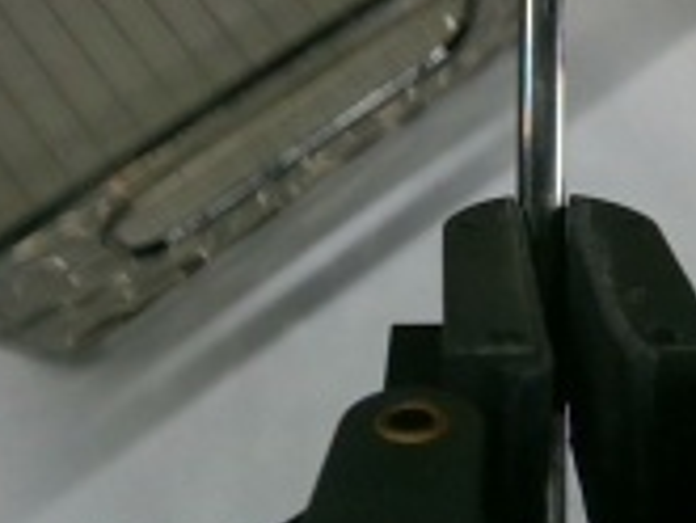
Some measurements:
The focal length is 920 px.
### How far does pixel (94, 495) lie from the point of view of this shot (centimeters)? Answer in JSON.
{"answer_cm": 21.4}

### How far does pixel (356, 322) lie from the point of view of this shot (centimeters)? Answer in JSON.
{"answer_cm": 21.9}

### How far does pixel (149, 356) lie from the point of view of this shot (centimeters)? Answer in JSON.
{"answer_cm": 21.9}

### How far does pixel (385, 196) lie from the point of view of this shot (centimeters)? Answer in JSON.
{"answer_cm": 22.5}

### How far does pixel (107, 466) lie from the point of view of this shot (centimeters)? Answer in JSON.
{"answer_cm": 21.5}

### How far does pixel (609, 61) lie from the point of view of this shot (centimeters)? Answer in JSON.
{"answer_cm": 22.9}

### how far away is pixel (107, 466) from pixel (356, 322)
Measure in centimeters. Answer in JSON.
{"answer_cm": 6.3}

### distance pixel (149, 356) and pixel (609, 61)
Measure in centimeters. Answer in JSON.
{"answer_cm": 13.5}

